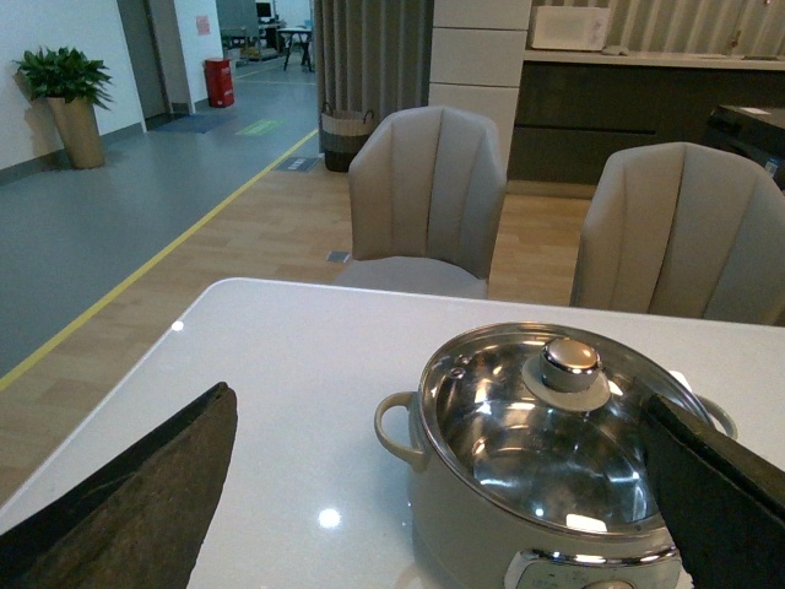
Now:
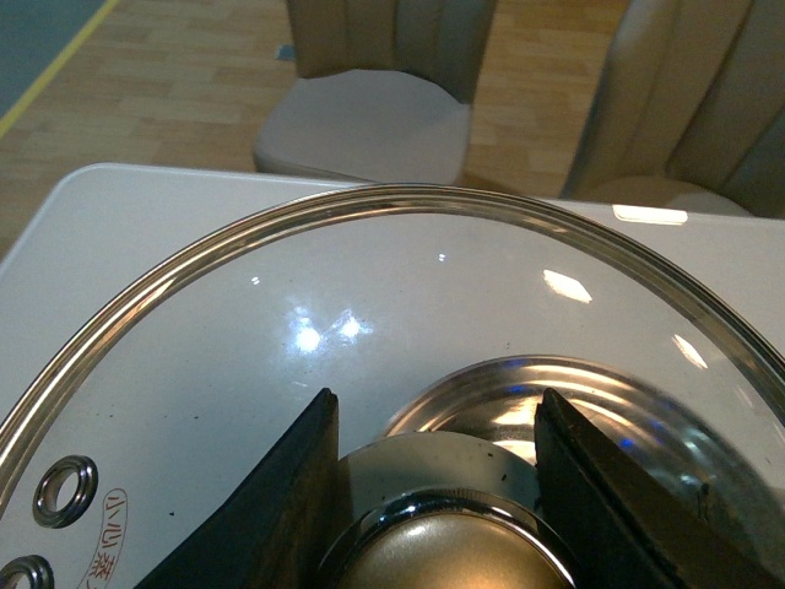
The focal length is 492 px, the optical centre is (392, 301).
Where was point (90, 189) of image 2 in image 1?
[228, 290]
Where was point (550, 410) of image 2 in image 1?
on the gripper
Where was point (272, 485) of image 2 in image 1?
on the gripper
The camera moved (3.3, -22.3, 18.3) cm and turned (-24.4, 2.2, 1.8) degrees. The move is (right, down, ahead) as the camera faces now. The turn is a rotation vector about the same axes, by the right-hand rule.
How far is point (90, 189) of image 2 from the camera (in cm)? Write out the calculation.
In image 1: (228, 290)
Lens distortion: small
Without the rotation = (228, 290) rotated by (24.4, -2.2, -1.8) degrees = (184, 69)
Parallax in y = 69 - 189 = -120 px
Pixels from centre = 69 - 301 = -232 px
Depth = (focal length · move down - pixels from centre · move ahead) / parallax = (492 · (-22.3) - (-232) · 18.3) / (-120) = (-10971.6 - (-4245.6)) / (-120) = -6726 / (-120) = 56.0 cm
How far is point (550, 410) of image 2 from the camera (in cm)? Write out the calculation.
In image 1: it moves with the camera, so can't triangulate
Depth by eye ≈ 9.0 cm
